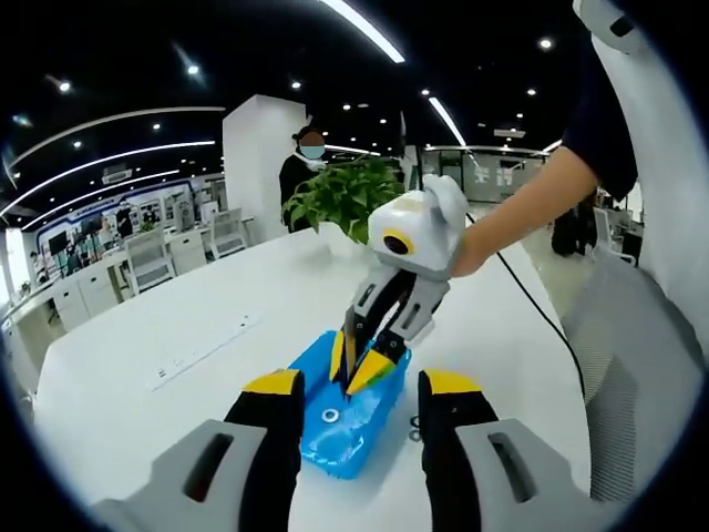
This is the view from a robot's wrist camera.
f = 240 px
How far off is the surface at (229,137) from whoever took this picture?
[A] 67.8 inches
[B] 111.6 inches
B

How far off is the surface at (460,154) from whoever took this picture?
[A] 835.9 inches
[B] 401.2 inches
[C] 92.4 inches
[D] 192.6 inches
D

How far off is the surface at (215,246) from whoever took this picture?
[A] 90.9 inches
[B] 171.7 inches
A

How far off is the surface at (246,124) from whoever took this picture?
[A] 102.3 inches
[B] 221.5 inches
A

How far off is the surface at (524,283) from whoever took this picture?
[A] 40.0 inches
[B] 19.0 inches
B

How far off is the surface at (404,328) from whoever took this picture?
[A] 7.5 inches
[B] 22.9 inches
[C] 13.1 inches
A

